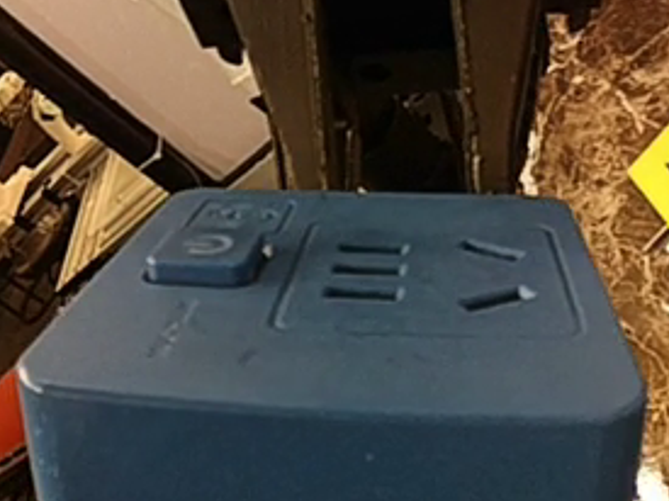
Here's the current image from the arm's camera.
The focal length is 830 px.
Of the spot at (159, 234) and the cube at pixel (332, 395), the more distant from the viewpoint is the spot at (159, 234).
In this photo, of the spot at (361, 93) and the spot at (626, 74), the more distant one is the spot at (626, 74).
The depth offset of the spot at (3, 227) relative to the spot at (341, 227) is 1199mm.
